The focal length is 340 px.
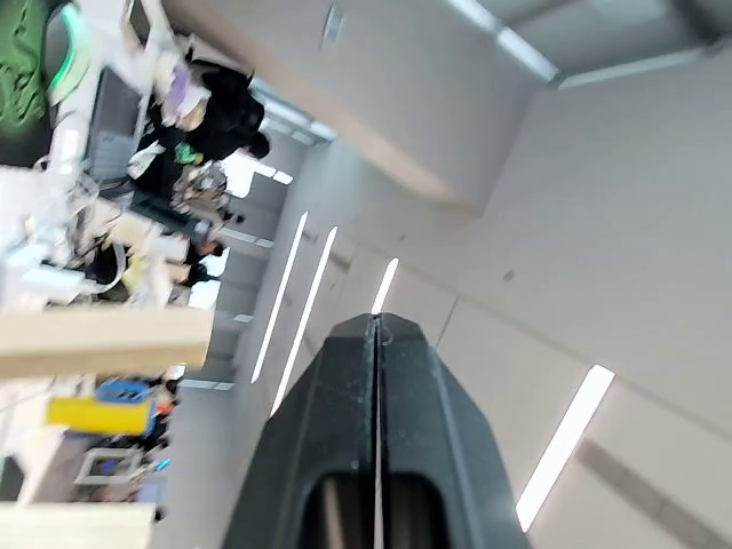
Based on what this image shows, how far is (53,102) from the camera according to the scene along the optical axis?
455 mm

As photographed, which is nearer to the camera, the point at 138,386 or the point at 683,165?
the point at 138,386

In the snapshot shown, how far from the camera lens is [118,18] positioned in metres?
0.621

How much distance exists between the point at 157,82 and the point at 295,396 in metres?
1.296

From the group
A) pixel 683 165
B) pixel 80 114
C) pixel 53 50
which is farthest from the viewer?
pixel 683 165

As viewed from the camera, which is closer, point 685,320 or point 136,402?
point 136,402

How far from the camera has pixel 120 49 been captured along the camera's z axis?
676mm

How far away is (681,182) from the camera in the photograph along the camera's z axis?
68.12 inches

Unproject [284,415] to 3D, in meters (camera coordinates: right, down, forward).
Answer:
(-0.016, 0.021, 0.062)

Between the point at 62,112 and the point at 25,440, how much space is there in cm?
61.5

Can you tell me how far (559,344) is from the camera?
2.066m

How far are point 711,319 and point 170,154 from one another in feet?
7.339

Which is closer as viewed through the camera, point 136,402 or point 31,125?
point 31,125

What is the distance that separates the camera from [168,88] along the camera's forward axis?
1049 millimetres

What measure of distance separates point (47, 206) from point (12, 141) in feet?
0.567

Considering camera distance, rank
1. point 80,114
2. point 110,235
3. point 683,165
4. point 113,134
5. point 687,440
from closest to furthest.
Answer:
point 80,114 < point 113,134 < point 110,235 < point 687,440 < point 683,165

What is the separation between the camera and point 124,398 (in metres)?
0.839

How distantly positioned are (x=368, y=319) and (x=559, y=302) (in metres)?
2.335

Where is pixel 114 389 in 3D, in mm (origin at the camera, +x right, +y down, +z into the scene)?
(-612, 211, 821)

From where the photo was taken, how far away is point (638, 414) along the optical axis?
5.507ft

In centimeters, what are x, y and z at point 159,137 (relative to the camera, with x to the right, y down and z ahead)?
(-64.7, -49.1, 104.9)

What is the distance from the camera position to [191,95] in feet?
3.762

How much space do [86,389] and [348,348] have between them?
1.215 m
